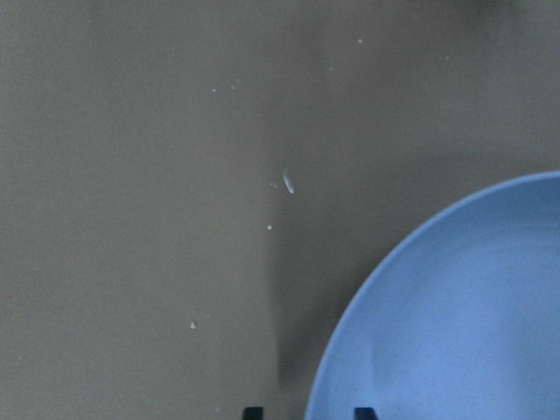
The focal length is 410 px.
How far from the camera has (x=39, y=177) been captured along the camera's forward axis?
0.166 meters

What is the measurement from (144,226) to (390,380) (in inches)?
4.86

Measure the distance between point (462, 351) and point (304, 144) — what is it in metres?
0.115

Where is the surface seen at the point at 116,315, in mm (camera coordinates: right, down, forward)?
(-68, 43, 168)

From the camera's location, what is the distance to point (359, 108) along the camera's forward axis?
7.09 inches

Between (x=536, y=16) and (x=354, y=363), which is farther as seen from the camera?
(x=536, y=16)

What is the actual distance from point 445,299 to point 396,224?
3.9 centimetres

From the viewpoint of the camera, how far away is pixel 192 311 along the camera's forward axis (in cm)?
17.1

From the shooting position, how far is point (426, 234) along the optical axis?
0.167 metres

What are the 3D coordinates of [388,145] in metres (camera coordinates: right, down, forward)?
(0.048, -0.029, 0.181)

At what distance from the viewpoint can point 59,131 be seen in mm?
167

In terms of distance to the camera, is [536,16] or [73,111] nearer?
[73,111]

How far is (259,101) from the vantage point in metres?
0.176

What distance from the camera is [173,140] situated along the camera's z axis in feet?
0.563

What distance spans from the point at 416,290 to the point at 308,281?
46mm

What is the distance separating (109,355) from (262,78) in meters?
0.133

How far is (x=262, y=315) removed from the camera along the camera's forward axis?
17.4cm

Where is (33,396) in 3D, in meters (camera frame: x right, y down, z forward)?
(-0.100, 0.075, 0.164)

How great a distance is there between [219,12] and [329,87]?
0.187ft

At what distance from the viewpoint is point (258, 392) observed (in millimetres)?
174
